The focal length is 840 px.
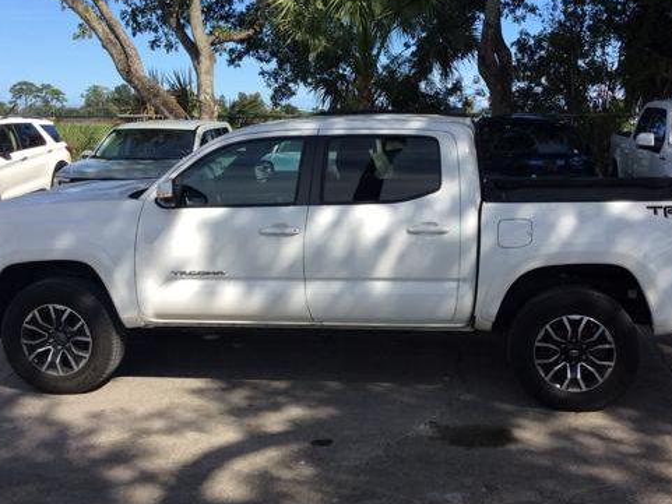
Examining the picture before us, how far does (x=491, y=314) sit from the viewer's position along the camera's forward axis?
5.26m

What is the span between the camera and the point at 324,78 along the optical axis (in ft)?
53.2

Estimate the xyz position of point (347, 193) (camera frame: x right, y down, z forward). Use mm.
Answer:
(73, -379, 5455)

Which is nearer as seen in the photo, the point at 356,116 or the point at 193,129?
the point at 356,116

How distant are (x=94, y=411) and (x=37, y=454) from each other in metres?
0.70

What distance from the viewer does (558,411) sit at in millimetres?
5279

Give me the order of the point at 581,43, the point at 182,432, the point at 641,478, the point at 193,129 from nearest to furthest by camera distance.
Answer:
the point at 641,478 < the point at 182,432 < the point at 193,129 < the point at 581,43

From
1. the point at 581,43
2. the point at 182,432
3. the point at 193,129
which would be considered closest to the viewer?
the point at 182,432

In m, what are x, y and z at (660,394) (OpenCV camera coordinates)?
(2.18, 0.96, 5.58)

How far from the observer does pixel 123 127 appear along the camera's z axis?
12.5m

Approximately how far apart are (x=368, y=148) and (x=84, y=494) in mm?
2678

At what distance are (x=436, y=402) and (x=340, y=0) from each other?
11.2 metres

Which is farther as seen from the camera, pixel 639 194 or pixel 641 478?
pixel 639 194

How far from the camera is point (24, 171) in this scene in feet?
45.5

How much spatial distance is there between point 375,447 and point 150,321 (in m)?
1.81

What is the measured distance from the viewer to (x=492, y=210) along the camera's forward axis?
517cm

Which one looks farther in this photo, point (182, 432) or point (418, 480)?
point (182, 432)

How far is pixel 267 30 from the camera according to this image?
68.6 ft

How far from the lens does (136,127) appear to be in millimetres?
12392

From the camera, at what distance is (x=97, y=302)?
5.64 metres

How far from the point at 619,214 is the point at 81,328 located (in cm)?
356

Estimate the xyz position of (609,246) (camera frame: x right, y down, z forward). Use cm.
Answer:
(165, -3, 501)

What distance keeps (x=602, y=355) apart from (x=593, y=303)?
0.34 m
